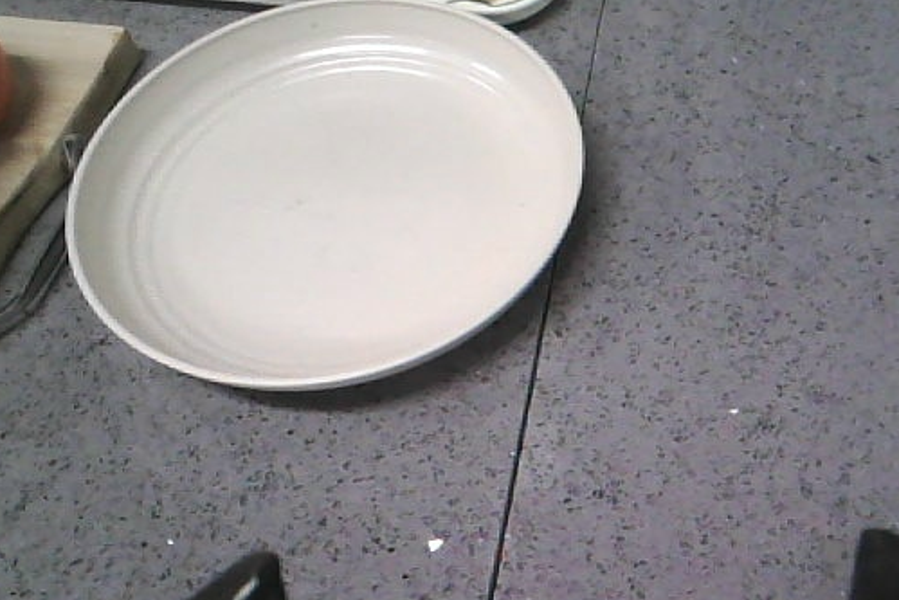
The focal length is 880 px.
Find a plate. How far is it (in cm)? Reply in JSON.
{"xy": [323, 188], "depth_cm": 36.4}
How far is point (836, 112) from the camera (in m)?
0.368
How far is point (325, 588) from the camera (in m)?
0.276
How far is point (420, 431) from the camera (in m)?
0.303
